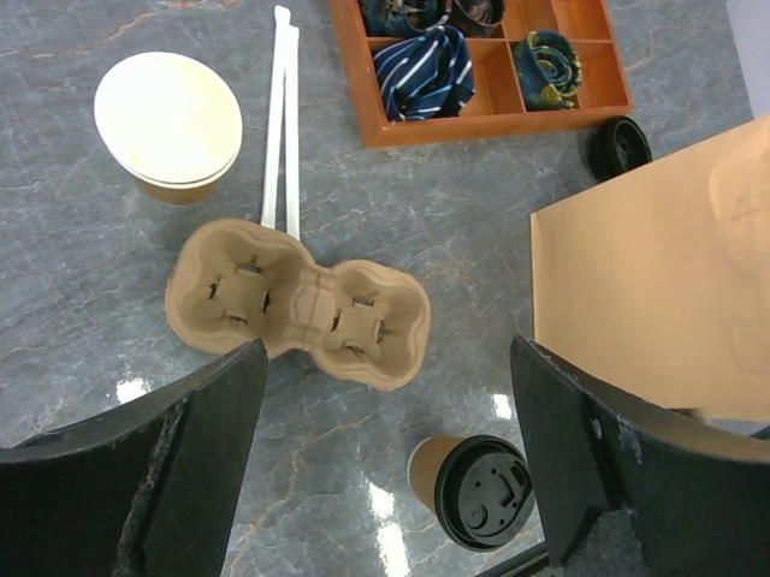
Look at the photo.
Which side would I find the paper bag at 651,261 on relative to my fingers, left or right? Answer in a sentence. Measured against the claw, the paper bag at 651,261 lies right.
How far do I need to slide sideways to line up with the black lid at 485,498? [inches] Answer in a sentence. Centering the tool tip on the black lid at 485,498 calls for a sideways translation of 2.9 inches to the right.
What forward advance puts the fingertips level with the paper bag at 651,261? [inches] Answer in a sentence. The fingertips would draw even with the paper bag at 651,261 after a forward move of 7.5 inches.
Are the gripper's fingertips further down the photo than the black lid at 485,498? No.
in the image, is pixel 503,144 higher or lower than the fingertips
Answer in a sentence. In the image, pixel 503,144 appears higher than the fingertips.
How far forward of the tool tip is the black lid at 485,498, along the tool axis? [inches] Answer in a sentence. Along where the gripper points, the separation between its tips and the black lid at 485,498 is 1.1 inches.
